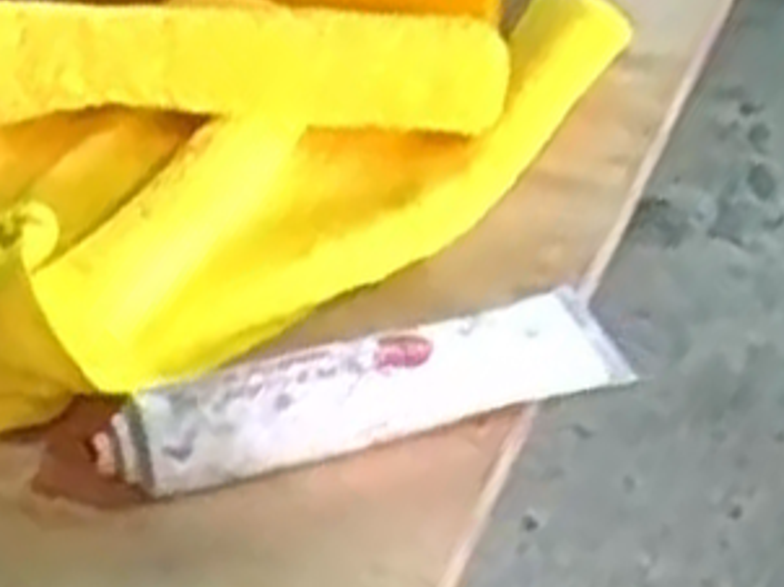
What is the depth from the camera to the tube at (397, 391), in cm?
64.4
